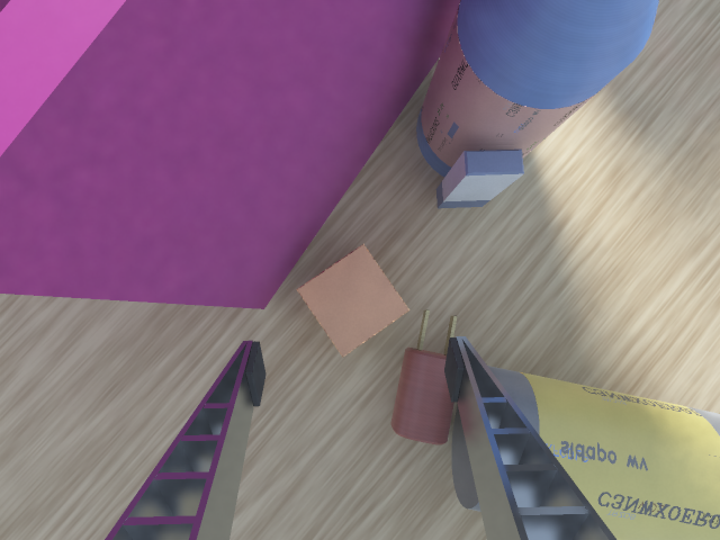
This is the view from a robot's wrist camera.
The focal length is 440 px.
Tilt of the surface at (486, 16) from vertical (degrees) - 28°
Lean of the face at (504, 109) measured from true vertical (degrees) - 0°
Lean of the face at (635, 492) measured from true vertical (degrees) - 84°
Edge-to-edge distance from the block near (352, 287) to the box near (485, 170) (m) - 0.044 m
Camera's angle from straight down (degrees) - 6°
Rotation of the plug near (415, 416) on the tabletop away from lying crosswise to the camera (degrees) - 78°
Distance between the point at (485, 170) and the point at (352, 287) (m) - 0.069 m
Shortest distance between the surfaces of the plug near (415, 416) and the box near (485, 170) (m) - 0.051 m
